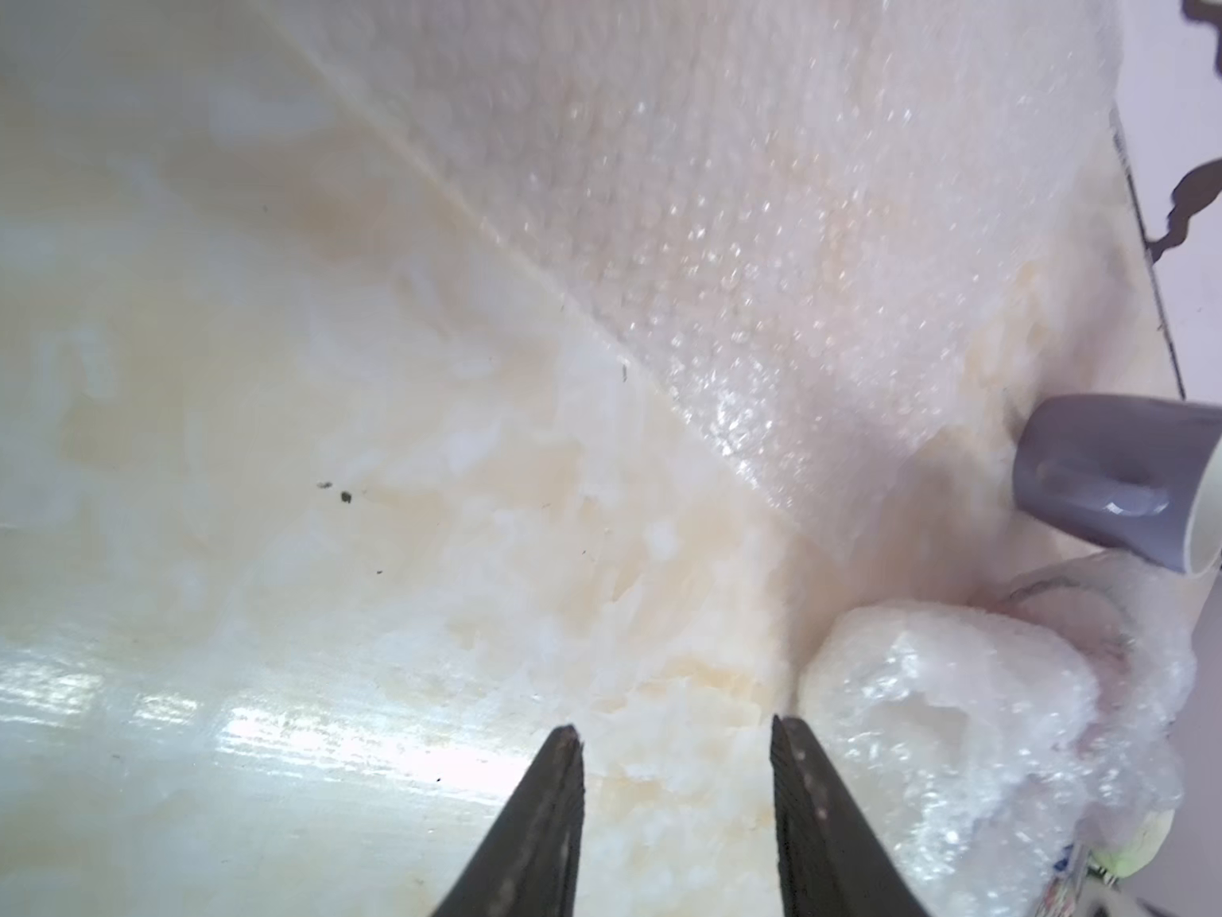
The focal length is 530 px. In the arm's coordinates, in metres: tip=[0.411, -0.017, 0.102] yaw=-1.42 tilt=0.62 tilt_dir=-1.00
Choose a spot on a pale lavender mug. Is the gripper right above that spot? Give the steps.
Pale lavender mug: pixel (1126, 487)
Going straight down, the gripper lands at: (518, 581)
Error right in the image ~ 0.301 m
Error up in the image ~ -0.005 m, ignoring height (the point only appears above the landing spot because of the viewpoint)
Image right, in the arm's axes = (cos(yaw), sin(yaw)) = (cos(-1.42), sin(-1.42)) = (0.150, -0.989)
Image up, in the arm's axes = (-sin(yaw), cos(yaw)) = (0.989, 0.150)
Move = error right * image right + error up * image up = 0.301 * (0.150, -0.989) + (-0.005) * (0.989, 0.150) = (0.040, -0.298) m
Goal = tip + move = (0.411, -0.017) + (0.040, -0.298) = (0.451, -0.315) m
Distance to move = sqrt(0.040**2 + (-0.298)**2) = 0.301 m
Lined up (within 0.02 m)? 0.301 >= 0.02, so no
